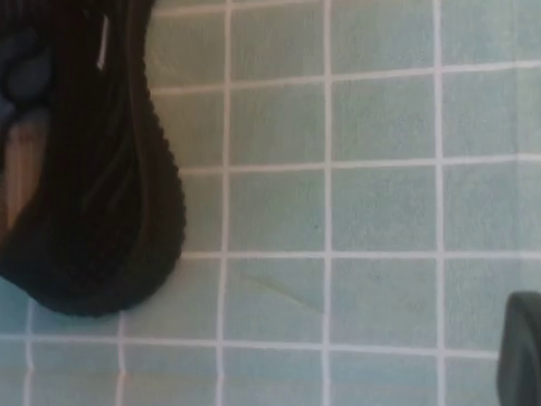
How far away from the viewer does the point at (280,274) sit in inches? It's roughly 11.9 in from the lens.
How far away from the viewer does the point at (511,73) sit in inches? It's roughly 11.3 in from the lens.
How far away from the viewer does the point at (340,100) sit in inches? It's roughly 12.1 in from the lens.
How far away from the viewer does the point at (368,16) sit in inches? It's roughly 12.1 in from the lens.
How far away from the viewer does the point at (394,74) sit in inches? It's roughly 11.8 in from the lens.
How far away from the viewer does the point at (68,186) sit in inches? It's roughly 12.2 in from the lens.
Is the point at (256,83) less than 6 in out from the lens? no
